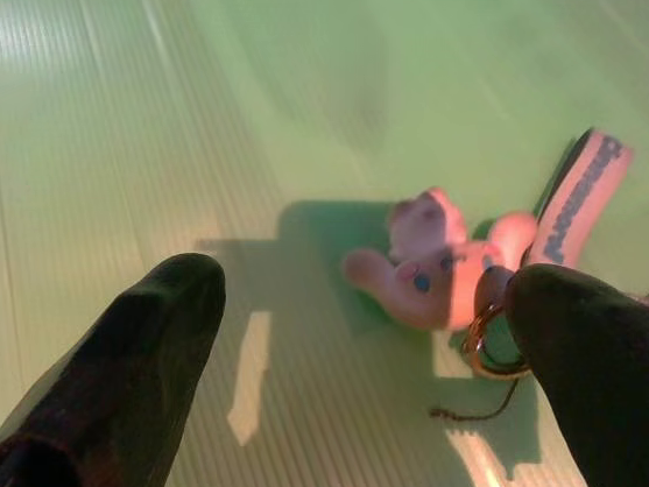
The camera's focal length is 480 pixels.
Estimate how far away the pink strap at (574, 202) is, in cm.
13.8
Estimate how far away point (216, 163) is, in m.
0.176
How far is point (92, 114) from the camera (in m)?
0.187
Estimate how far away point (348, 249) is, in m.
0.157
